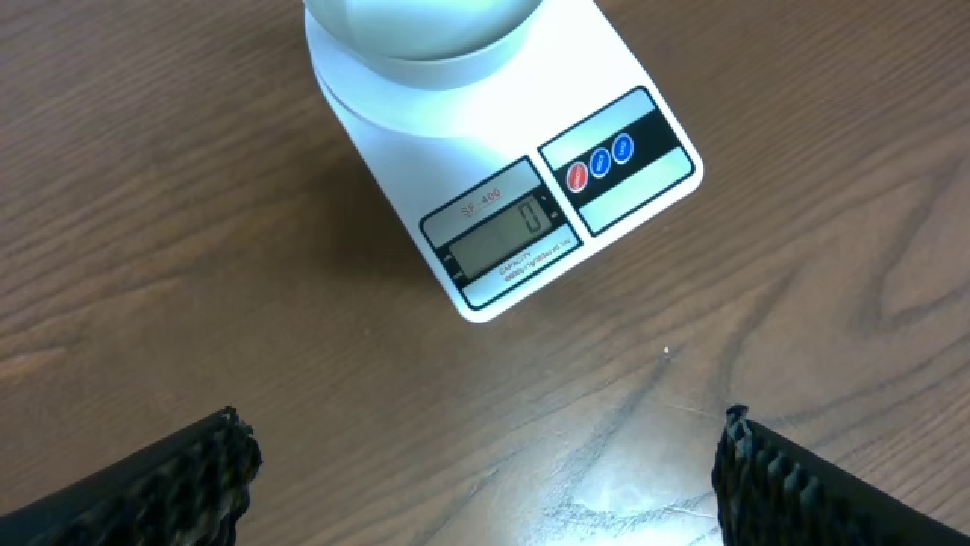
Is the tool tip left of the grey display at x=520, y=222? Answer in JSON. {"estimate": true}
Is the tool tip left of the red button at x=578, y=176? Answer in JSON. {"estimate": true}
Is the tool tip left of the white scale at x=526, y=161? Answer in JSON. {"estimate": true}
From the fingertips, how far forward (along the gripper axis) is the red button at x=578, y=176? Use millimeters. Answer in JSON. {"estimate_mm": 183}
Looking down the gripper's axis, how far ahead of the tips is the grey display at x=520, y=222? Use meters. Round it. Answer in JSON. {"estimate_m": 0.17}
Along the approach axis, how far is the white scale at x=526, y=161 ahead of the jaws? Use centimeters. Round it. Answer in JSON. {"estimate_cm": 19}
